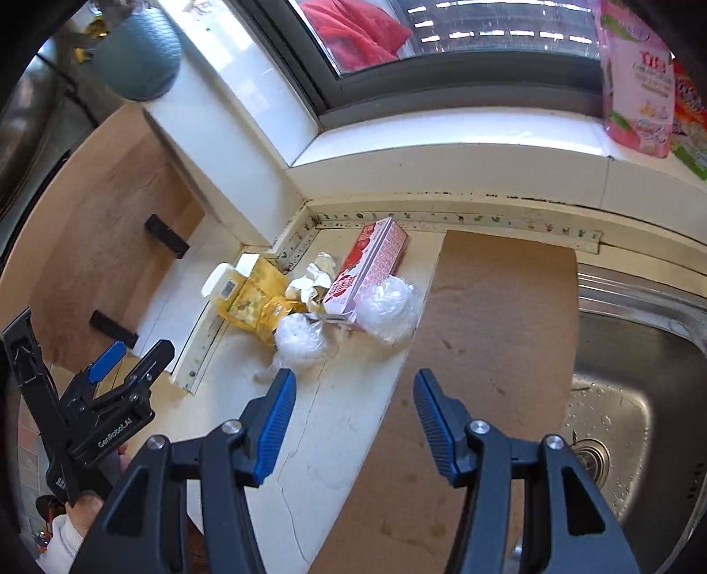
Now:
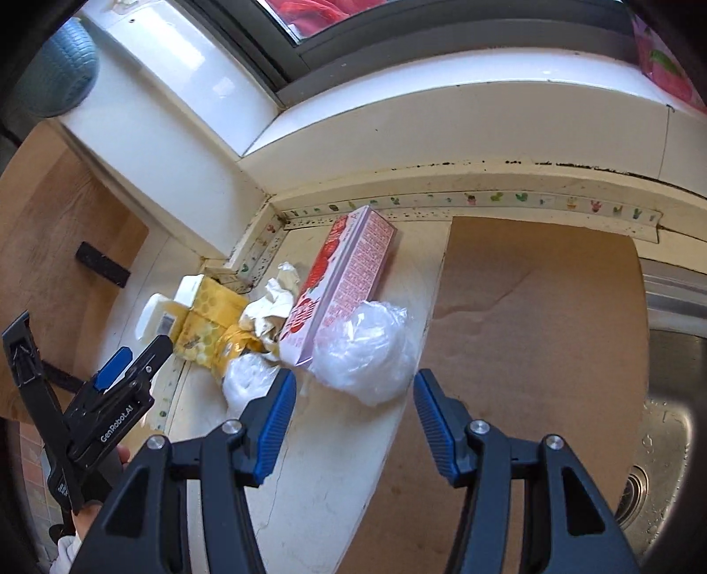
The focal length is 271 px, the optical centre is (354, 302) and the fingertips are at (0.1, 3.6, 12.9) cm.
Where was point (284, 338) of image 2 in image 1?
[329, 300]
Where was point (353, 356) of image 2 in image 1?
[383, 305]
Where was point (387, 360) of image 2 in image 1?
[401, 313]
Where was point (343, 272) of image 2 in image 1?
[373, 259]
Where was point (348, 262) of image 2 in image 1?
[377, 253]
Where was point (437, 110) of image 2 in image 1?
[442, 157]
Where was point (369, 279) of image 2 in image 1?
[389, 266]
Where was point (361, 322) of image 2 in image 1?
[387, 287]
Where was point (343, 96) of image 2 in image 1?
[373, 132]
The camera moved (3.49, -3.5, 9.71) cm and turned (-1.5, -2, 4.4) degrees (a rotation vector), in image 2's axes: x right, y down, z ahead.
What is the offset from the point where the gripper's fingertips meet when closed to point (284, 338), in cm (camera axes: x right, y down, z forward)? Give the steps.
Match in image 1: (329, 300)
Lens distortion: small
Without the rotation = (329, 300) rotated by (1.5, 2, -4.4) degrees = (338, 294)
Disparity in x = 338 - 284 = 54 px
Pixels from centre = 338 - 354 = -16 px
Depth = (focal length × move right - pixels from centre × move ahead) / disparity = (271 × 3.49 - (-16) × 9.71) / 54 = (945.79 - (-155.36)) / 54 = 1101.15 / 54 = 20.4 cm
Right of the camera ≈ -5.4 cm
Down from the camera ≈ 2.8 cm
From the fingertips = (right, down, depth) - fingertips = (-5.4, 2.8, 20.4) - (0.1, 3.6, 12.9) = (-5.5, -0.8, 7.5) cm
Between the fingers? no
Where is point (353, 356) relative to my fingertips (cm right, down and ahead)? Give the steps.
Match in image 1: (383, 305)
Lens distortion: small
Without the rotation = (383, 305) rotated by (1.5, 2, -4.4) degrees = (392, 295)
Disparity in y = 295 - 356 = -61 px
Pixels from centre = 295 - 302 = -7 px
Depth = (focal length × move down - pixels from centre × move ahead) / disparity = (271 × (-3.5) - (-7) × 9.71) / (-61) = (-948.5 - (-67.97)) / (-61) = -880.53 / (-61) = 14.4 cm
Right of the camera = (x - centre x) × depth / focal length = (353 - 354) × 14.4 / 271 = -0.1 cm
Down from the camera = (y - centre y) × depth / focal length = (356 - 302) × 14.4 / 271 = 2.9 cm
From the fingertips = (right, down, depth) - fingertips = (-0.1, 2.9, 14.4) - (0.1, 3.6, 12.9) = (-0.2, -0.7, 1.5) cm
Between the fingers? no
